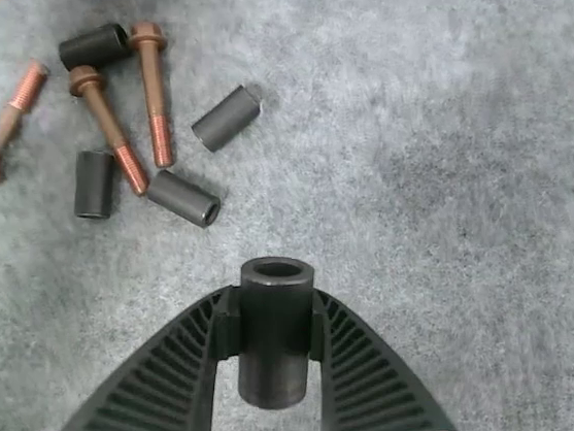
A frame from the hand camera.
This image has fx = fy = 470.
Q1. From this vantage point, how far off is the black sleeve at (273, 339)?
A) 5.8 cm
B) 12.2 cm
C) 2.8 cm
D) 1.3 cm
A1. B

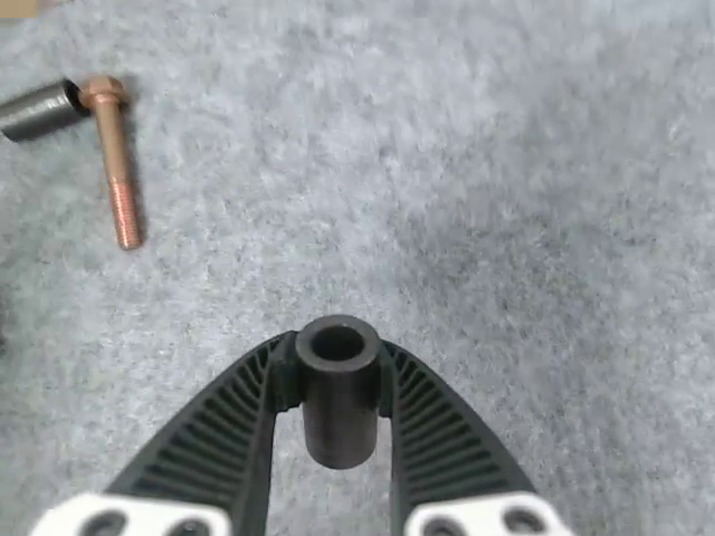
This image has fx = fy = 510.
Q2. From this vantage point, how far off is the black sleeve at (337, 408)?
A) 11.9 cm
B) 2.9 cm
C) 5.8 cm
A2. A

